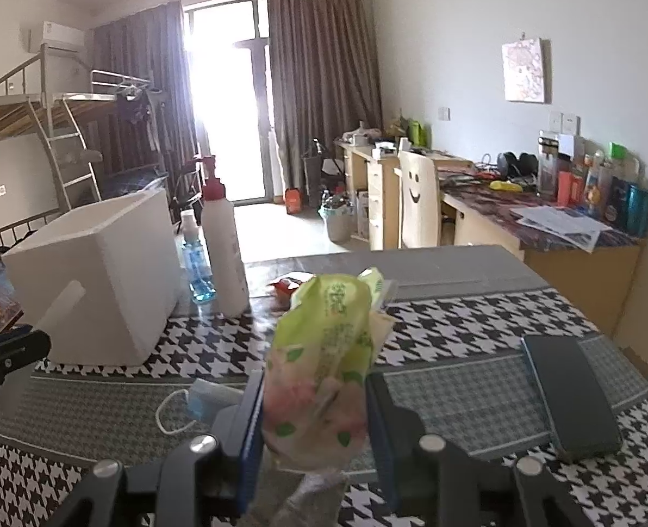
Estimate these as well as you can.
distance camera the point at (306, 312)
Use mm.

123 millimetres

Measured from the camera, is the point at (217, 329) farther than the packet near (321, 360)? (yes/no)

yes

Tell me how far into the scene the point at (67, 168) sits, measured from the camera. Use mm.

1625 millimetres

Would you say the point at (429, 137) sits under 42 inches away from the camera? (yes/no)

no

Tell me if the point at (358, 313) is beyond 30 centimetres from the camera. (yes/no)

no

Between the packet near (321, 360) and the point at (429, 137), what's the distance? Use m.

2.647 metres

